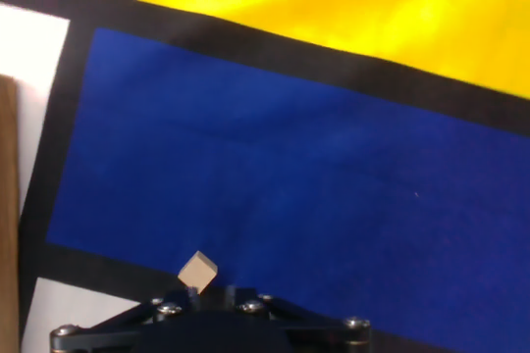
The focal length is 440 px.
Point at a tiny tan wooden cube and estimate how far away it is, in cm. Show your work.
Position in the image: (199, 271)
Opposite edges: (186, 262), (209, 282)
Apparent size = sqrt((209 - 186)**2 + (282 - 262)**2) = 30 px
Physical size ~ 2.0 cm
Depth = focal length * physical size / apparent size = 440 * 2.0 / 30 = 29.3 cm
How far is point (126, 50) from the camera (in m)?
0.32
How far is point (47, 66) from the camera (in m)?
0.32
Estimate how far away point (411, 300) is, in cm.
31.8
